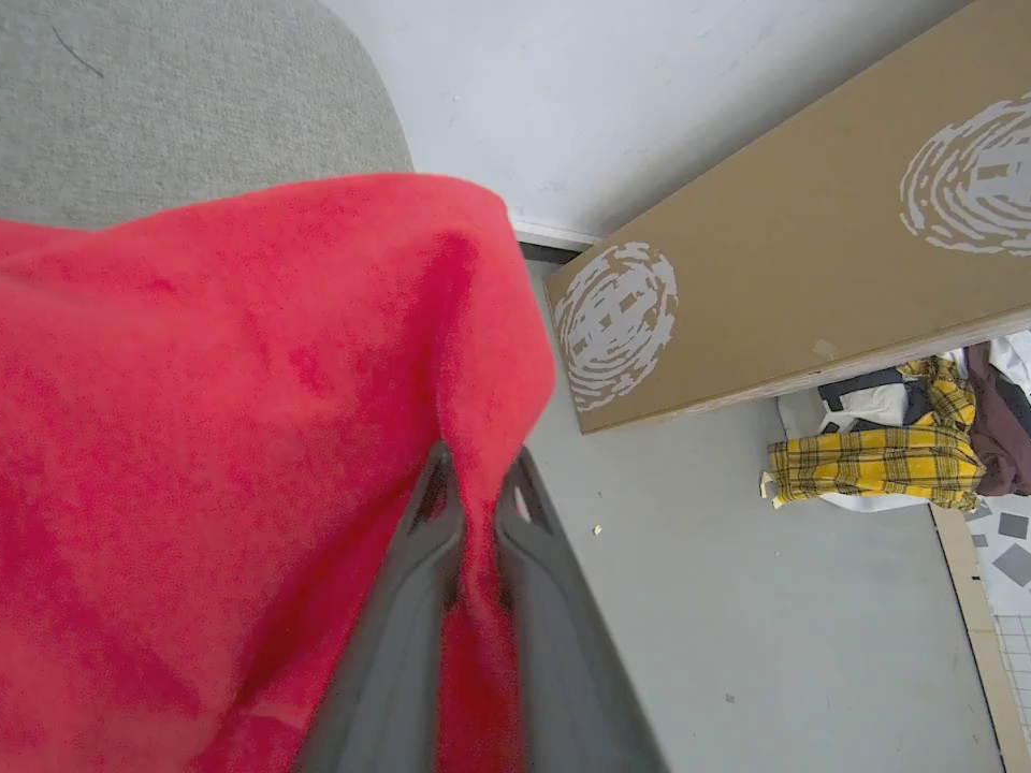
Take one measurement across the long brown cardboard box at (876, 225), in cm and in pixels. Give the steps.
Real size ≈ 23.5 cm
Edges: (839, 86), (912, 356)
Apparent size = √((912 − 839)² + (356 − 86)²) = 280 px
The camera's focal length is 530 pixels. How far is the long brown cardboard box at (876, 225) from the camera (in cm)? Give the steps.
Depth = focal length × real size / apparent size = 530 × 23.5 / 280 = 44.5 cm
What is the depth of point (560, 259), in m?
0.758
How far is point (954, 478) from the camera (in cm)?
70.3
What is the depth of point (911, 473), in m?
0.699
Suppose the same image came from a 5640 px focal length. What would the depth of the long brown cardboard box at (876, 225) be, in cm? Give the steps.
Depth = focal length × real size / apparent size = 5640 × 23.5 / 280 = 473.4 cm
